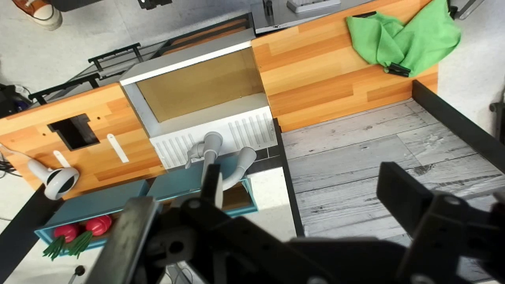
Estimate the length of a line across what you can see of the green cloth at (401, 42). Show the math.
Real span ≈ 22.5 cm
Edge pixels: (356, 51), (460, 31)
Apparent span = sqrt((460 - 356)^2 + (51 - 31)^2) = 106 px
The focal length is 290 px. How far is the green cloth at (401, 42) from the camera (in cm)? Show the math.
Depth = focal length * real span / apparent span = 290 * 22.5 / 106 = 61.6 cm
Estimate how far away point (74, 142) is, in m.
0.789
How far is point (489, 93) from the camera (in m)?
1.341
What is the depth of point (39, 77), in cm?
127.5
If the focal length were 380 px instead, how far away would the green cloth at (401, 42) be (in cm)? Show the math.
Depth = focal length * real span / apparent span = 380 * 22.5 / 106 = 80.7 cm
